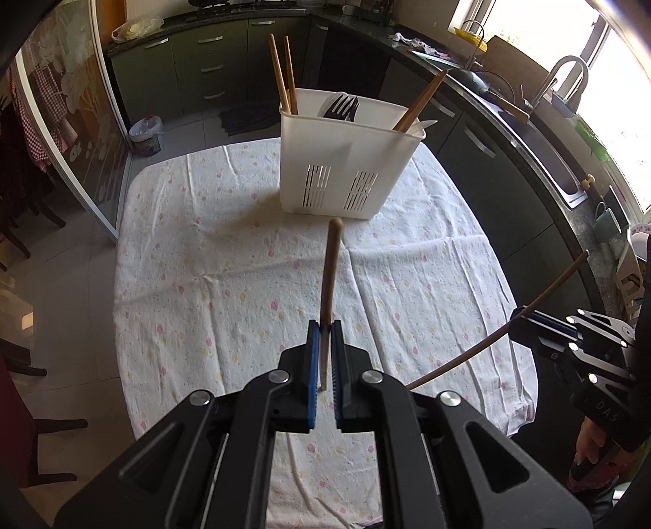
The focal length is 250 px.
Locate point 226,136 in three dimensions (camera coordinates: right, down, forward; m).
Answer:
(-0.635, -0.859, 1.404)

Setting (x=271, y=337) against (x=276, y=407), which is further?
(x=271, y=337)

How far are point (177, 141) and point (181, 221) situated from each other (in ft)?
4.982

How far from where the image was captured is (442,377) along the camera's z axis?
0.274 metres

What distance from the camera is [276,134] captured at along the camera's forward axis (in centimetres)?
147.2

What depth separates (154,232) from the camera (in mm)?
294

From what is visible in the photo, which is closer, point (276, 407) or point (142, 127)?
point (276, 407)

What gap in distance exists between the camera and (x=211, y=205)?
32.6 cm

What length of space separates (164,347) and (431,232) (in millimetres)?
403

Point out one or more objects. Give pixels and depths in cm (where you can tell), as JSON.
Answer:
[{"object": "small bin", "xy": [145, 134], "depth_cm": 111.1}, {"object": "glass sliding door", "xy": [60, 130]}, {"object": "white floral cloth", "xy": [227, 260], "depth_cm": 29.6}, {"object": "sink", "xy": [556, 162]}, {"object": "wooden chopstick", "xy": [330, 267]}, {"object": "white slotted utensil holder", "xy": [350, 162], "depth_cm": 24.8}]

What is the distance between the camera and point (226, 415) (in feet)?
0.214

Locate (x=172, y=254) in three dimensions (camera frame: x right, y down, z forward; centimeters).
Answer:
(-19.7, -1.6, 28.7)

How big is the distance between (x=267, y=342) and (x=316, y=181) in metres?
0.190

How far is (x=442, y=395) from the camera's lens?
6.6 centimetres

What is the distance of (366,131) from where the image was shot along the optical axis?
0.681 ft

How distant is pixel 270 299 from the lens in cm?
28.5

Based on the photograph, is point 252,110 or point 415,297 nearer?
point 415,297

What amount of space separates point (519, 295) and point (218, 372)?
772 mm
